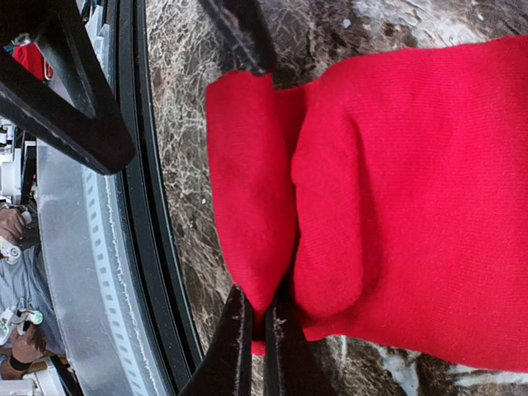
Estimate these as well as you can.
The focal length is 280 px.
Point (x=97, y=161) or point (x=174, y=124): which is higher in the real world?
Point (x=97, y=161)
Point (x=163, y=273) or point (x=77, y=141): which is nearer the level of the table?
Point (x=163, y=273)
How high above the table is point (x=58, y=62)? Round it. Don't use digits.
Six centimetres
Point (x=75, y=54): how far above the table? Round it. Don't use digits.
Six centimetres
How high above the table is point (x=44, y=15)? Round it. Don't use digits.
Seven centimetres
